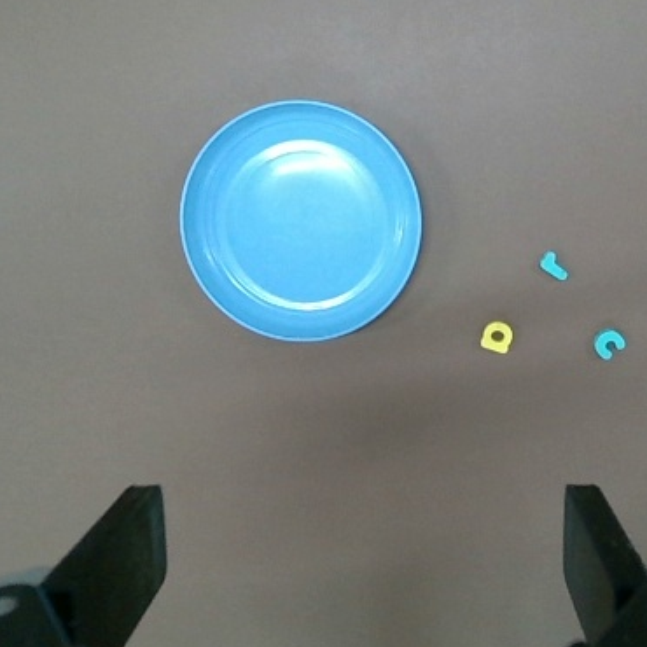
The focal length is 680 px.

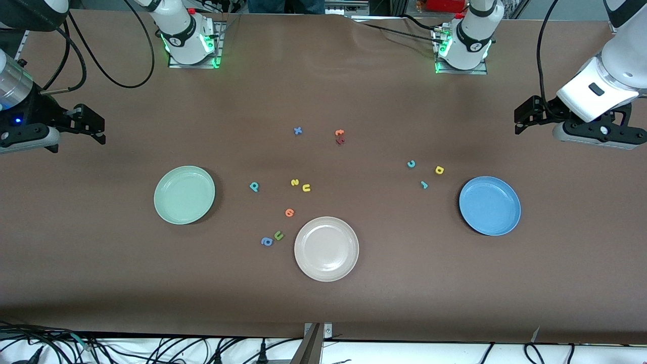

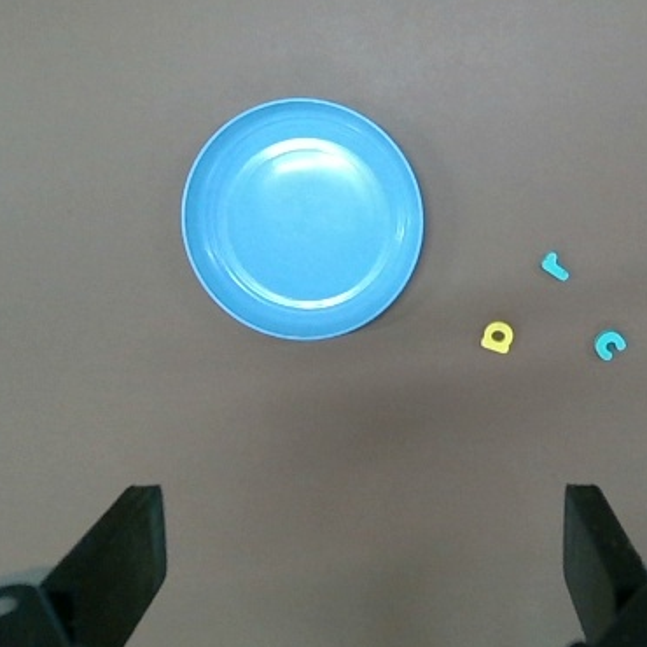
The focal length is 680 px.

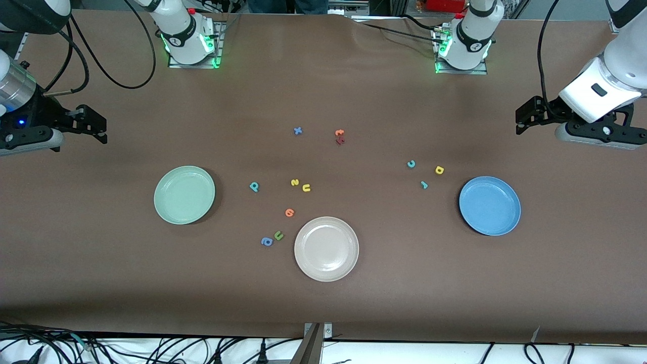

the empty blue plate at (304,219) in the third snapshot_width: 0.198 meters
